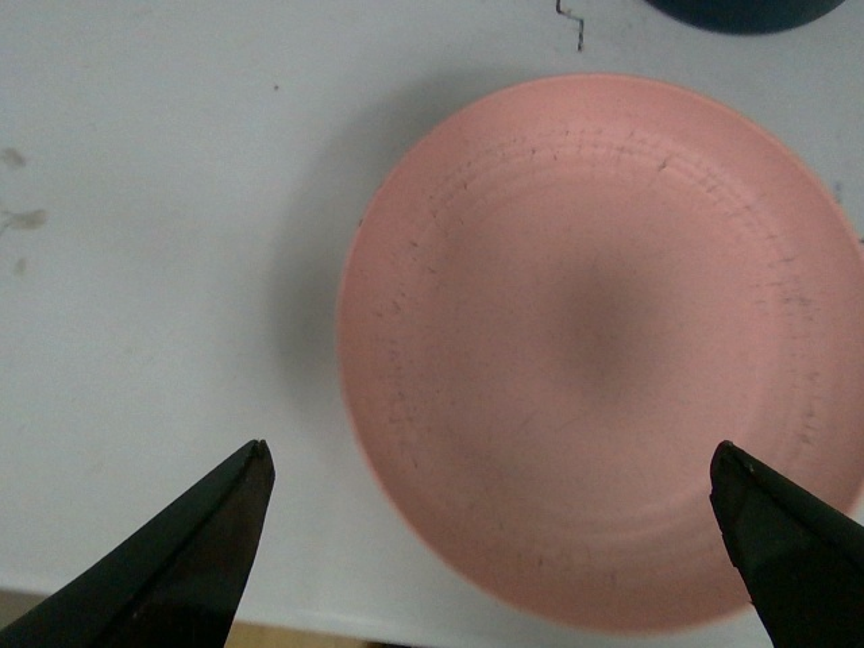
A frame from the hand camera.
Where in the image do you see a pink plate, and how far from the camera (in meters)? (609, 338), 0.229 meters
